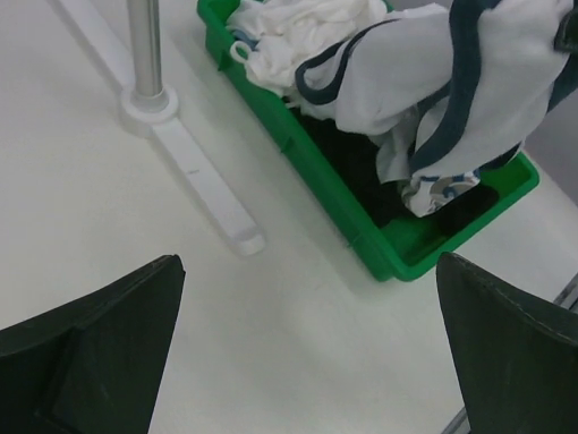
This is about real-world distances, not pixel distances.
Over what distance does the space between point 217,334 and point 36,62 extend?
0.331 metres

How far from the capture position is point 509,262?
1.677 feet

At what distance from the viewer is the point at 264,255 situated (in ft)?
1.407

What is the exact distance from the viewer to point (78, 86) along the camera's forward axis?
45.4 cm

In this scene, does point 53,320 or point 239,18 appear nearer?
point 53,320

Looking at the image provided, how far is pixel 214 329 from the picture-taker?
1.265 feet

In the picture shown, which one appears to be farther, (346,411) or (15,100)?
(15,100)

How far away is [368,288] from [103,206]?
26.4 cm

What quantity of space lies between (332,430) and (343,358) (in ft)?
0.199

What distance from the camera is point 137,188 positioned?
42.3 centimetres

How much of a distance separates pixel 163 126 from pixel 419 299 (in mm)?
313

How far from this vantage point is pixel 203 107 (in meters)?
0.486

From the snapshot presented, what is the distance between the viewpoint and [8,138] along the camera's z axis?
0.410 m

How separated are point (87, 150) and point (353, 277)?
286mm

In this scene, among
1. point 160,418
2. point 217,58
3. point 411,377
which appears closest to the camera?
point 160,418

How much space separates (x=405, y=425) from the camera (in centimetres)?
39.4

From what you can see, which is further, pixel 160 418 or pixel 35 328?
pixel 160 418

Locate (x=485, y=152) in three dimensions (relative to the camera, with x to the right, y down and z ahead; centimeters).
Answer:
(9.6, -3.2, 21.2)

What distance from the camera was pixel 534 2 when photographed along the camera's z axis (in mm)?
138

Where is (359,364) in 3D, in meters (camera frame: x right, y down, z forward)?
(0.065, 0.136, 0.407)

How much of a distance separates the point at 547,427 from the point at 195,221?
1.223ft

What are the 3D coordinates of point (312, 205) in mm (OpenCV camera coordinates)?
(25, -12, 469)

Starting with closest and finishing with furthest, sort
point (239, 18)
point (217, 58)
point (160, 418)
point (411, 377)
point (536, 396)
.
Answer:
1. point (536, 396)
2. point (160, 418)
3. point (411, 377)
4. point (239, 18)
5. point (217, 58)
